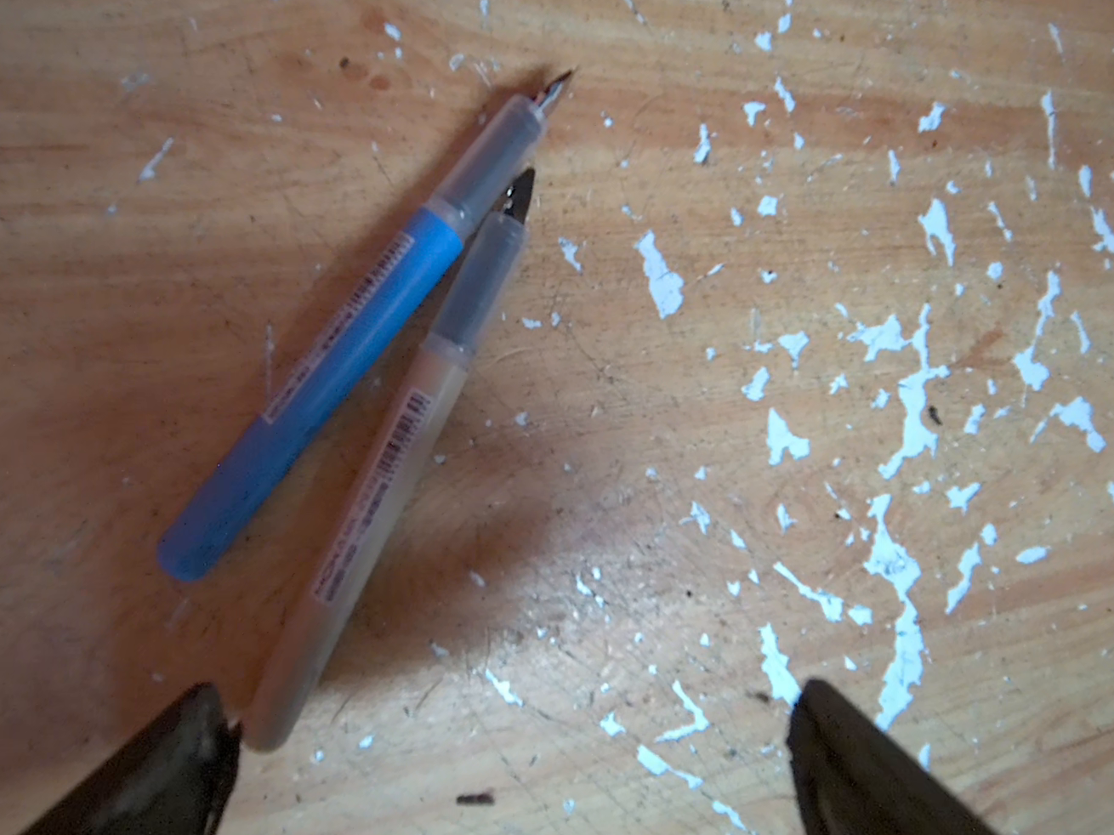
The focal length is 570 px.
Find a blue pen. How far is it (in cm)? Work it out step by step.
Location: (423, 251)
Endpoints: (169, 572), (561, 76)
Apparent span = √((561 − 169)² + (572 − 76)²) = 632 px
True span ≈ 11.9 cm
Depth = focal length × true span / apparent span = 570 × 11.9 / 632 = 10.7 cm
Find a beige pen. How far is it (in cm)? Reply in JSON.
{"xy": [434, 378], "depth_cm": 11.5}
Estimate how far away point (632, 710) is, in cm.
14.6
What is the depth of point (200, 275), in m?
0.110
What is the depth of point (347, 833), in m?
0.125
